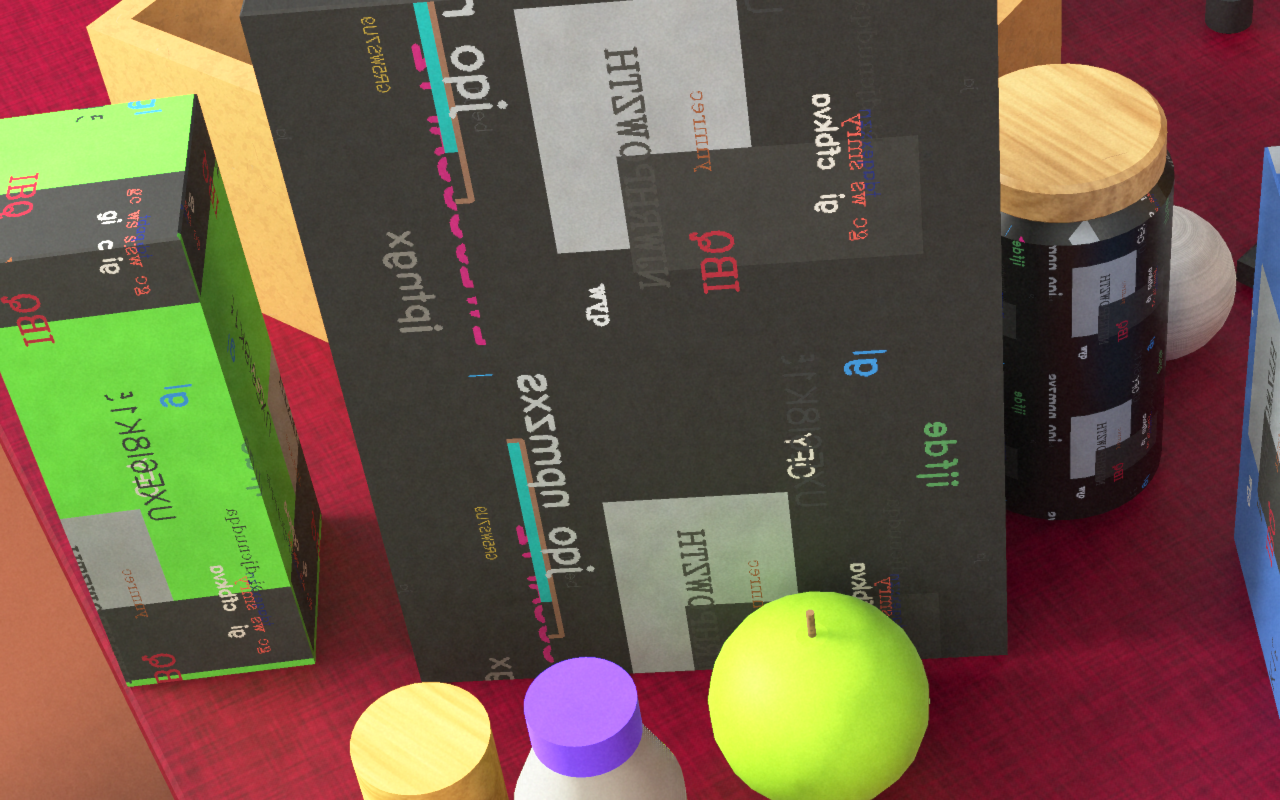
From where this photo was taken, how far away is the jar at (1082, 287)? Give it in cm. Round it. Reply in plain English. Estimated at 76 cm.
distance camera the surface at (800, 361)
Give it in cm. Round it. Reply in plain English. 71 cm from the camera.
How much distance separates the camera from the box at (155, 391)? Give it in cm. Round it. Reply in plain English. That's 74 cm.
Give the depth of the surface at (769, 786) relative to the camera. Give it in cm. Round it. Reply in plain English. Around 74 cm.
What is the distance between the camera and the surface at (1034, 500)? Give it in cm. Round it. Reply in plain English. Estimated at 83 cm.
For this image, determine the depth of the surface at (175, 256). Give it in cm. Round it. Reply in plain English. Depth: 71 cm.
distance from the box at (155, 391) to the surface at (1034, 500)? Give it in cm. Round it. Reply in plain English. About 30 cm, straight-line.
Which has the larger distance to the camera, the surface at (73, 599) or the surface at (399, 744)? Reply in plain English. That's the surface at (73, 599).
